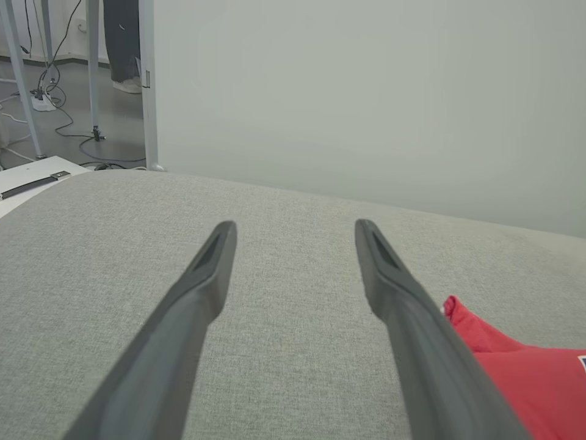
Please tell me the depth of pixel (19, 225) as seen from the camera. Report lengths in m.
0.287 metres.

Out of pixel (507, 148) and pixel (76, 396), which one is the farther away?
Pixel (507, 148).

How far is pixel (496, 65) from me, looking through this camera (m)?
0.533 metres.

